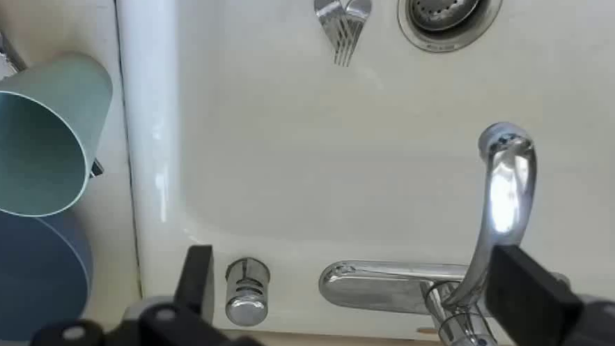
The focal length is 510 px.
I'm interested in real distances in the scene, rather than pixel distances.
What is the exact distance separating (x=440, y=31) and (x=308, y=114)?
0.17m

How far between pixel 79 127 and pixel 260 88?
325 mm

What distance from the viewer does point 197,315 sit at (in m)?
0.11

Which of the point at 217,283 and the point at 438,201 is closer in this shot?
the point at 217,283

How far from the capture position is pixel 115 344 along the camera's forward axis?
0.11 metres

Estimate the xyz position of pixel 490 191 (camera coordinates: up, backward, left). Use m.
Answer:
(-0.011, -0.308, -0.105)

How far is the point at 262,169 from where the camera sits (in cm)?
64.0

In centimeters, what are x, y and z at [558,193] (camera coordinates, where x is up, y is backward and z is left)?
(-2.8, -69.4, -32.0)

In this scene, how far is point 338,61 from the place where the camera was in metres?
0.61

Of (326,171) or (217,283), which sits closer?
(217,283)

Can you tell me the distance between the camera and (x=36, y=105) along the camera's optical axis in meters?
0.39

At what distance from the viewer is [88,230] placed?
0.48 m

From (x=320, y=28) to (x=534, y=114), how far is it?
0.29m

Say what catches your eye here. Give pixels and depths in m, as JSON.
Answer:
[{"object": "faucet", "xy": [504, 193], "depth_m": 0.305}, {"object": "sink", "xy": [329, 180], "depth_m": 0.658}, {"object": "bench", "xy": [111, 256], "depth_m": 0.497}, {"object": "gray cup", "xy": [15, 148], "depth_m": 0.355}]

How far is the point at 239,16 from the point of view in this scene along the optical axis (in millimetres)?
572

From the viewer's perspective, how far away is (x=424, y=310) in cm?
54.1

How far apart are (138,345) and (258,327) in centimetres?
45.8

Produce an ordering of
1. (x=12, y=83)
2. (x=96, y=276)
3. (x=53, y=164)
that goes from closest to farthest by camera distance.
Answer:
(x=12, y=83)
(x=53, y=164)
(x=96, y=276)
